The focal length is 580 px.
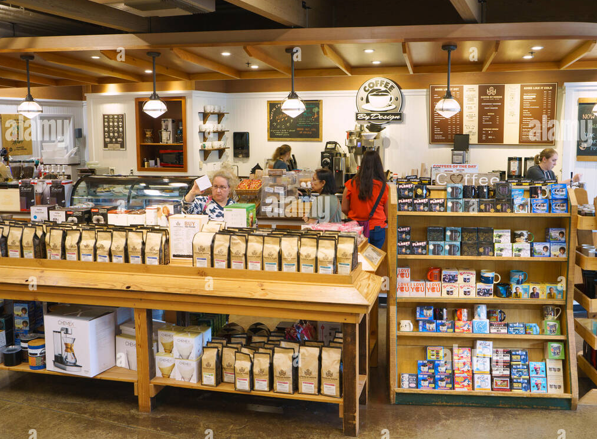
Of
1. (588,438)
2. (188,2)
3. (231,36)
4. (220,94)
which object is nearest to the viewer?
(588,438)

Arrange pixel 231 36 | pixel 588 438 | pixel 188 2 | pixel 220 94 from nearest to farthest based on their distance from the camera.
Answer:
pixel 588 438 < pixel 188 2 < pixel 231 36 < pixel 220 94

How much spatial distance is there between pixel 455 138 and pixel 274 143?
9.30 ft

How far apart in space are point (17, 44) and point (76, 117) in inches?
195

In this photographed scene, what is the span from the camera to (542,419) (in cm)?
385

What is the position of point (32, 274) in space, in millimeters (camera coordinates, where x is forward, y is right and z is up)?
(4091, -1873, -385)

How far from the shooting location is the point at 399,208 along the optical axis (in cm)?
414

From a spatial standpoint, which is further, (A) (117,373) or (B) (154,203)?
(B) (154,203)

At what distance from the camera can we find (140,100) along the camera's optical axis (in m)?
9.73

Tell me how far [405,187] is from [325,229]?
652 millimetres

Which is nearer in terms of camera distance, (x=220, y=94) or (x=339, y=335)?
(x=339, y=335)

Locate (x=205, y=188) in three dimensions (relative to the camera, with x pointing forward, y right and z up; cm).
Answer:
(497, -79, 26)

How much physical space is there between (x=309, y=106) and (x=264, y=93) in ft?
2.74

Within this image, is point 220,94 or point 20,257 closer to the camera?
point 20,257

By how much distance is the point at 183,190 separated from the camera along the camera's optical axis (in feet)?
20.6

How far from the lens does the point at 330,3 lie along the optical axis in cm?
768

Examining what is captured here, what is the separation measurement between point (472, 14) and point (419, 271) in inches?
113

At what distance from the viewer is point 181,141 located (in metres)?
9.73

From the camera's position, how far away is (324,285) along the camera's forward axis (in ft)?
11.8

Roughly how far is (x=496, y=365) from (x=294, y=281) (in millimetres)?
1591

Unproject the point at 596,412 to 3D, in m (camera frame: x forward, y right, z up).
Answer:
(3.96, 2.04, -1.32)

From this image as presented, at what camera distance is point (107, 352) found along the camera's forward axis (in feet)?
13.6

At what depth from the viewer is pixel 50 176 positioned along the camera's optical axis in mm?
7738
